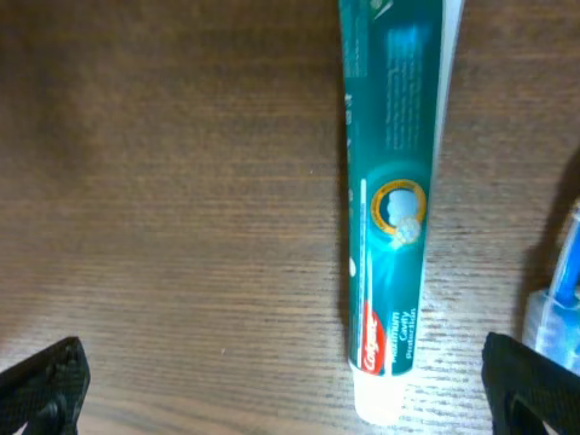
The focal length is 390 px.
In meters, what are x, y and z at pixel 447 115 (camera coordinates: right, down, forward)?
(0.046, -0.030, 0.116)

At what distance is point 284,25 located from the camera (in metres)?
0.110

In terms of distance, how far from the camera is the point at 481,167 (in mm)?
121

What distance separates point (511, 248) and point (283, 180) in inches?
3.04

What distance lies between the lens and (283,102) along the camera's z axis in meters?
0.117

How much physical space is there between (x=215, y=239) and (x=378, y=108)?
6.8 cm

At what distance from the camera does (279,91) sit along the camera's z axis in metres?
0.116

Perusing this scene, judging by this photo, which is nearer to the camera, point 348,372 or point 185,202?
point 185,202

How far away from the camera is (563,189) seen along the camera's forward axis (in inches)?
4.79

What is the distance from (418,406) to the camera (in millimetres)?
155

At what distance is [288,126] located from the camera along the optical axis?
0.392 feet

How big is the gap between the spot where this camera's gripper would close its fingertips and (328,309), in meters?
0.050

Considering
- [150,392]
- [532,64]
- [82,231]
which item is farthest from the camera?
[150,392]

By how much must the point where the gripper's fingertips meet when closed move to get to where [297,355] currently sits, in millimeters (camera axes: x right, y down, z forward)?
(7, 18, 55)

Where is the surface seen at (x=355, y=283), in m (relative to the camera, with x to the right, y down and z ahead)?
(0.020, 0.020, 0.119)

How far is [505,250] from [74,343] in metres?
0.129

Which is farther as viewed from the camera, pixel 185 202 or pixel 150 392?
pixel 150 392

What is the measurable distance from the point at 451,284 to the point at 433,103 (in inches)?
2.53

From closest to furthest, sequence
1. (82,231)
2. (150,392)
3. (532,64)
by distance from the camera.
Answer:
(532,64) < (82,231) < (150,392)

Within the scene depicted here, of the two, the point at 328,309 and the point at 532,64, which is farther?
the point at 328,309

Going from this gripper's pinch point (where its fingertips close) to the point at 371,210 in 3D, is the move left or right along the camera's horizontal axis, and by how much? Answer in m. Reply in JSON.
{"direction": "right", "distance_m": 0.026}

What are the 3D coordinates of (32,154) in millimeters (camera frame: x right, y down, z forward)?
(-86, -21, 127)

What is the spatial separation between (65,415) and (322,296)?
0.275 feet

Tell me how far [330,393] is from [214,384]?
0.046m

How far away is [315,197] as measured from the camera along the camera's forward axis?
0.416ft

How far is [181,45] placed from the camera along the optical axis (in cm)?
11.3

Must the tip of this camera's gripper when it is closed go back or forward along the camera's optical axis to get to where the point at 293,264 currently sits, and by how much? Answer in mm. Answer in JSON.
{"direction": "forward", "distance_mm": 41}
